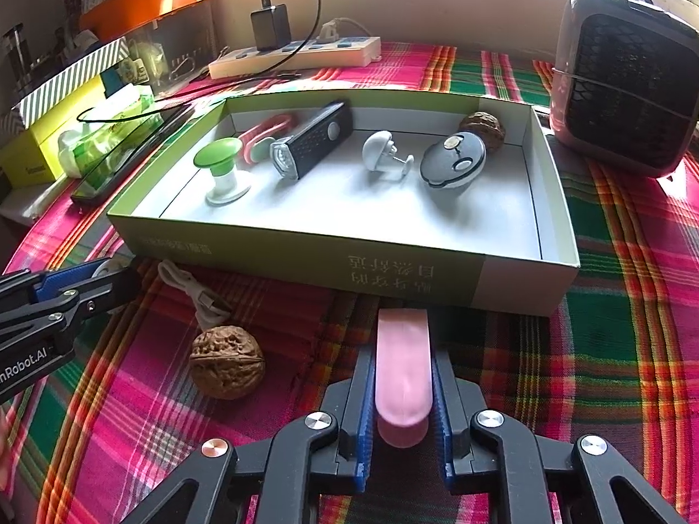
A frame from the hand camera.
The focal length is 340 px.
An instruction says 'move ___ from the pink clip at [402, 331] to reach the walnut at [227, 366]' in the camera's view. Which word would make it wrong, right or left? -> Right.
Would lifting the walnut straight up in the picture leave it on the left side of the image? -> Yes.
